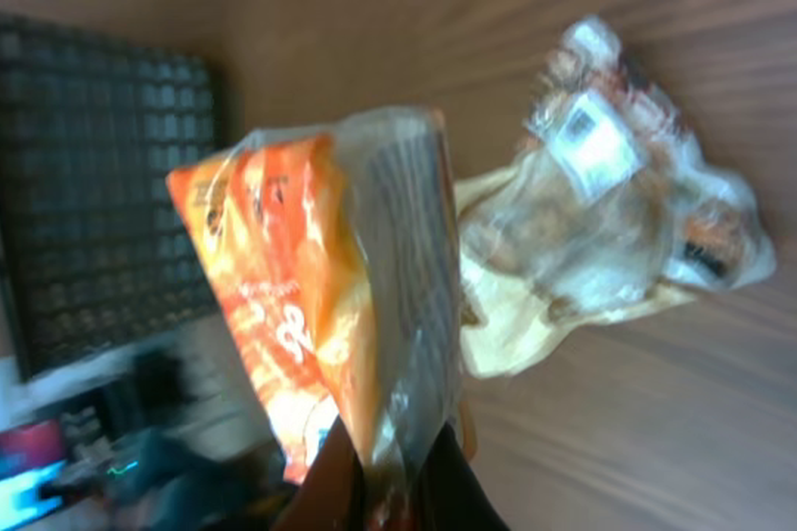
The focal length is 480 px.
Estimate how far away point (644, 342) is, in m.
0.278
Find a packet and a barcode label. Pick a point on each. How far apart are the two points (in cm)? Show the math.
Packet: at (611, 229), depth ≈ 25.8 cm
Barcode label: at (592, 146), depth ≈ 24.8 cm
Gap in the image plane ≈ 4.5 cm
Depth gap = 25.8 - 24.8 = 1.0 cm
Straight-line distance = √(gap in the image plane² + depth gap²) = √(4.5² + 1.0²) = 4.6 cm
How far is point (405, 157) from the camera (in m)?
0.080
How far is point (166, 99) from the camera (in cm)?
55.8
